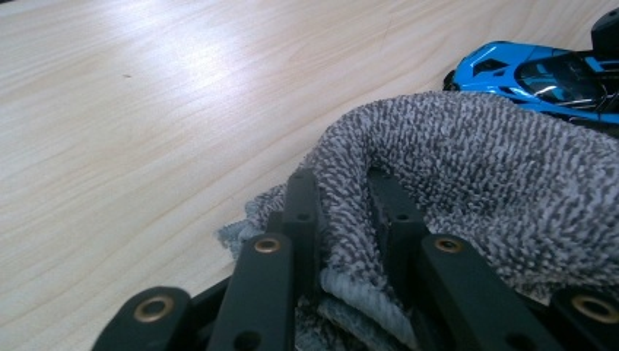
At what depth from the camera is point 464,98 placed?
0.319 feet

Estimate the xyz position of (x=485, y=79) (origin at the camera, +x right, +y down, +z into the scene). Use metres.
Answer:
(0.096, -0.052, 0.171)

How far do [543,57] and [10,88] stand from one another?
30.2 cm

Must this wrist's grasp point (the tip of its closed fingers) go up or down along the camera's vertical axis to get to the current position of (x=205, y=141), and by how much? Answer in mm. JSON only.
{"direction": "up", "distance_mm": 25}

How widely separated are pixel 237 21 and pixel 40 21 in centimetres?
13.4

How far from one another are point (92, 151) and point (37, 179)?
0.025 meters

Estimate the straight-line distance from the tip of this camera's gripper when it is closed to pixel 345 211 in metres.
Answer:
0.029

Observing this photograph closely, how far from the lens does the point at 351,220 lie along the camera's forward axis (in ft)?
0.274

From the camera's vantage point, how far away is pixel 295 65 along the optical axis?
0.666ft

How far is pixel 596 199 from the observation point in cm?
7.4

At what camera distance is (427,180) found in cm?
9.7

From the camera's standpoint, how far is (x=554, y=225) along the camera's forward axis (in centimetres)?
7.6

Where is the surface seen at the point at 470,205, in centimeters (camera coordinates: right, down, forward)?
(4.9, 0.9, 9.6)

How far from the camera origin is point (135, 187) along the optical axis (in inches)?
5.75

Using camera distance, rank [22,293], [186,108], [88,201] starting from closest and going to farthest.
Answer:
[22,293] → [88,201] → [186,108]

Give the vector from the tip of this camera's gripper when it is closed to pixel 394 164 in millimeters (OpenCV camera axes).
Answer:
(16, -11, -17)

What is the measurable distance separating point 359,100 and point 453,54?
0.086 meters

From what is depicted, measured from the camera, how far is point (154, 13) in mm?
230

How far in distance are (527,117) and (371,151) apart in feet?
0.149

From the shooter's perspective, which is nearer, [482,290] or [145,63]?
[482,290]

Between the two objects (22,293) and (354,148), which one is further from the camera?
(22,293)

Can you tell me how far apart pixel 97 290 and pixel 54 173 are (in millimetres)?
66

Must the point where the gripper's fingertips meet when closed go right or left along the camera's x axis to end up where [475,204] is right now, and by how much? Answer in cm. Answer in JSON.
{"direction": "right", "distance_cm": 4.0}

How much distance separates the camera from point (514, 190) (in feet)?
0.288

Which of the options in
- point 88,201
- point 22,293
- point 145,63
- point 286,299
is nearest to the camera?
point 286,299

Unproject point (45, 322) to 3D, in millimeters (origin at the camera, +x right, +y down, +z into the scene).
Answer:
(-95, 53, 113)

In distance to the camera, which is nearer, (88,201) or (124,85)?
(88,201)
